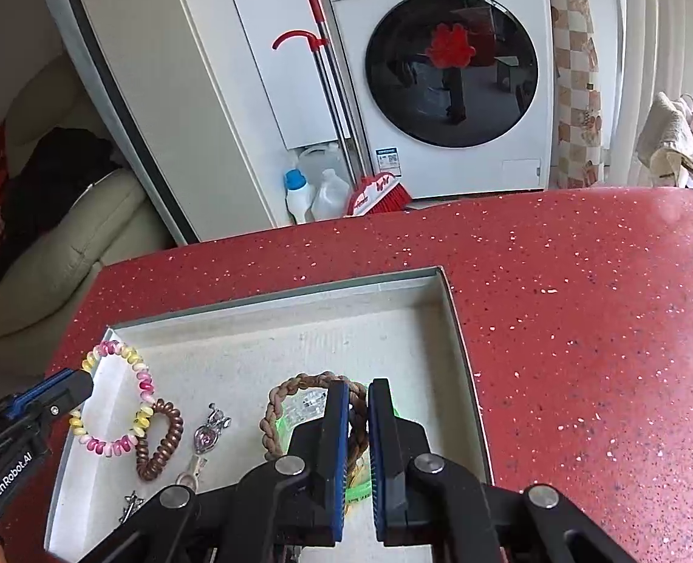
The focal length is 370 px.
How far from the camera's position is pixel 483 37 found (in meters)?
0.815

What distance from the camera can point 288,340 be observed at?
275mm

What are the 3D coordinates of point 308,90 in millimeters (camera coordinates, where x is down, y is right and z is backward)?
(-581, -116, -1030)

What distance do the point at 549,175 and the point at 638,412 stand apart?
115.3cm

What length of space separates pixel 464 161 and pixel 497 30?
0.446 meters

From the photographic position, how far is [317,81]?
100.8 cm

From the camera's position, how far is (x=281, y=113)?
3.585 ft

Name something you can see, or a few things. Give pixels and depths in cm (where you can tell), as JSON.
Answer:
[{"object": "red speckled table", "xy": [638, 345], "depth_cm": 19.7}, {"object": "silver pendant", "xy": [210, 433], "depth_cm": 22.6}, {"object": "brown coil hair tie", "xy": [161, 440]}, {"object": "brown braided bracelet", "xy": [283, 400]}, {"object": "grey tray", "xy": [275, 301], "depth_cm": 26.8}]

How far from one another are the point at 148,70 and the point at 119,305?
0.650m

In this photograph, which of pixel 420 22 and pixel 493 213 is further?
pixel 420 22

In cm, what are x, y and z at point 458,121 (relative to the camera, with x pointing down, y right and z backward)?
(-48.3, 33.2, -101.7)

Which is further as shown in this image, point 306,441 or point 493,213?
point 493,213

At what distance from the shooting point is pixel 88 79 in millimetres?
705

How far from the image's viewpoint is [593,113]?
926 millimetres

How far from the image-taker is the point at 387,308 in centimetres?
27.0

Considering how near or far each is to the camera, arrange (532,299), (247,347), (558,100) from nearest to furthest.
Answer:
(532,299) → (247,347) → (558,100)

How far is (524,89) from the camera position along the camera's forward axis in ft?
2.971

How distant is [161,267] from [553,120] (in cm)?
120.2
